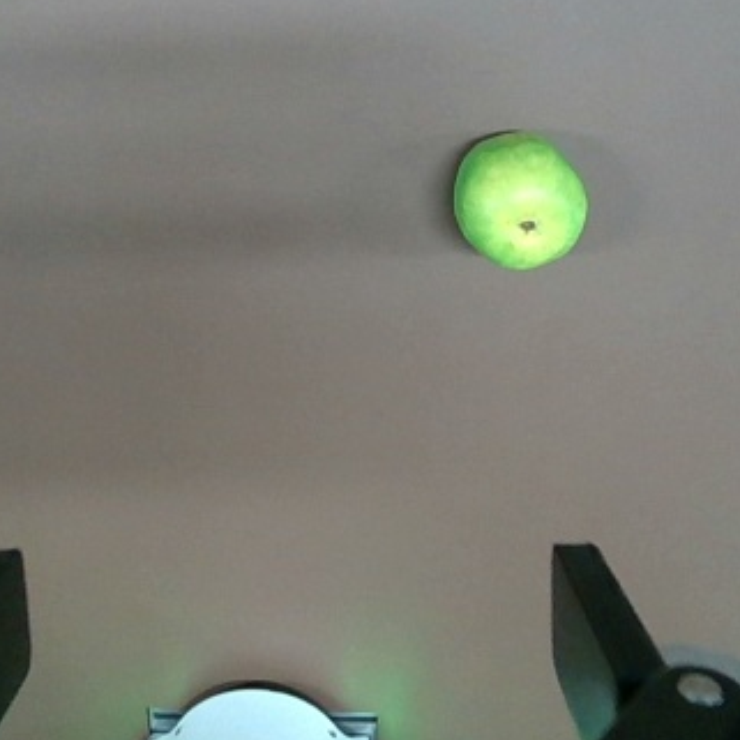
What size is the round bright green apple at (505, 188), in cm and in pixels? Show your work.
Actual span ≈ 8.1 cm
Edges: (470, 153), (567, 251)
Span in the image = sqrt((567 - 470)^2 + (251 - 153)^2) = 138 px
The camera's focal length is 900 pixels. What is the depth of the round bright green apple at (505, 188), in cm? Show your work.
Distance from the camera = focal length * actual span / span in the image = 900 * 8.1 / 138 = 52.8 cm
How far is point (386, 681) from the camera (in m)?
0.709
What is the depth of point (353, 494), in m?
0.651
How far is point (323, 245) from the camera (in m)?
0.588
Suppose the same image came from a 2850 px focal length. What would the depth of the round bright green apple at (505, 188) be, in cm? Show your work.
Distance from the camera = focal length * actual span / span in the image = 2850 * 8.1 / 138 = 167.3 cm
